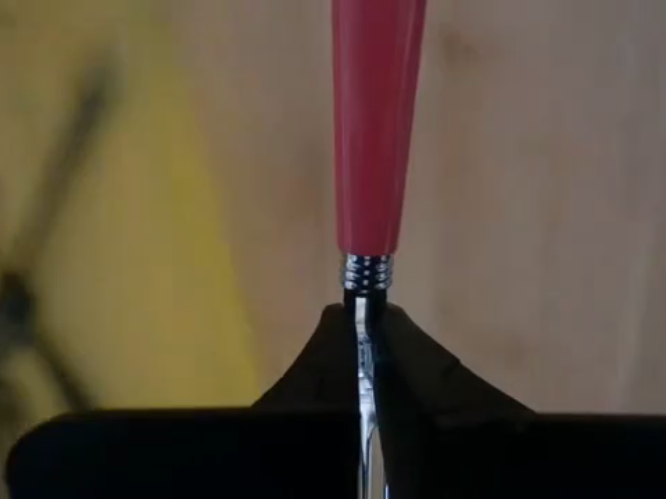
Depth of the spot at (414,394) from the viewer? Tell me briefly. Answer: The spot at (414,394) appears at a camera distance of 0.068 metres.
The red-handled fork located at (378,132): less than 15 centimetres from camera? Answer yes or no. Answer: yes
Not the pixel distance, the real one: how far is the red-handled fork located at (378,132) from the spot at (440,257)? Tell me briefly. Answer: Straight-line distance, the red-handled fork located at (378,132) to the spot at (440,257): 0.131 metres.
